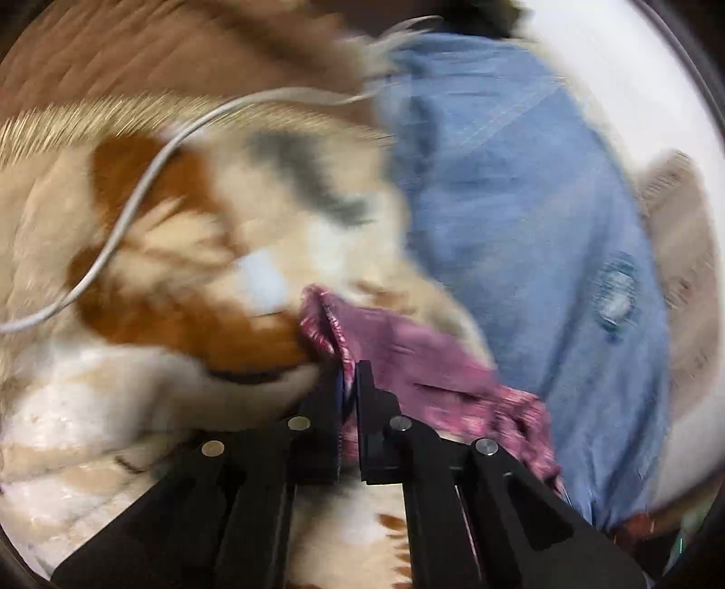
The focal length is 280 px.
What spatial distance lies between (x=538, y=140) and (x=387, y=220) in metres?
0.296

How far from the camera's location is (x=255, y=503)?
4.4 centimetres

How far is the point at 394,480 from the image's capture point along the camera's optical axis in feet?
0.205

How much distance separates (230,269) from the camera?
12.3 centimetres

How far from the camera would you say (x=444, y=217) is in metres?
0.339

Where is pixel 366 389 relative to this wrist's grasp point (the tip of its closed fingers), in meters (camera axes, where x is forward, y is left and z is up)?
(-0.039, -0.006, 0.003)

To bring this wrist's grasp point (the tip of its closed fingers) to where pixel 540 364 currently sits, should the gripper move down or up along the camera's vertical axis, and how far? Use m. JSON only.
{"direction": "down", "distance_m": 0.072}

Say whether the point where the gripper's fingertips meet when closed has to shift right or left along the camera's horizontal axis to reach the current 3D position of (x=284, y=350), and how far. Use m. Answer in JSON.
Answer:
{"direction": "left", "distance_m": 0.032}

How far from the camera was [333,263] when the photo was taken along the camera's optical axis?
0.181 meters

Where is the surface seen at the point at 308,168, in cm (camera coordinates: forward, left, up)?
(16.7, 2.7, 8.3)

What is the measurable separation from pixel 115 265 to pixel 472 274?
375 millimetres

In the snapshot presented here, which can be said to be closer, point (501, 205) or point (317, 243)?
point (317, 243)

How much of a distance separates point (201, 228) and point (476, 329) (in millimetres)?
364

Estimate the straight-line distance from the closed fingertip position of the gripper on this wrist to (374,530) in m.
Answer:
0.128

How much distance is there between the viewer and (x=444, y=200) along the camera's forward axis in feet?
1.092

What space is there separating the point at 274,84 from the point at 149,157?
0.086 meters

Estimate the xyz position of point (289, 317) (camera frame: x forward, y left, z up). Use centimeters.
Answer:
(14.3, 3.2, -1.0)

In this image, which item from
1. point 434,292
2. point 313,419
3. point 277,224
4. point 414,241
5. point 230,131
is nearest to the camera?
point 313,419

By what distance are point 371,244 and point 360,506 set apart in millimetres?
191

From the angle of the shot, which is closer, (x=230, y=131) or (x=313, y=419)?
(x=313, y=419)

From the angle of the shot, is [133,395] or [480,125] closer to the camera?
[133,395]

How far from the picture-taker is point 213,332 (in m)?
0.112

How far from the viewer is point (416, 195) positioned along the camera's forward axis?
334mm

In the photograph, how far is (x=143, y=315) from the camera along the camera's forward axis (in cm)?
9.2

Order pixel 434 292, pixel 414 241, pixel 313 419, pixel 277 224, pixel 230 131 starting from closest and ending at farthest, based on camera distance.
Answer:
pixel 313 419
pixel 230 131
pixel 277 224
pixel 434 292
pixel 414 241

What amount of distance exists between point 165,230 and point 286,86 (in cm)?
11.1

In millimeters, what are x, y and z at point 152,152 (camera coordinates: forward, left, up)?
(82, 82, 60)
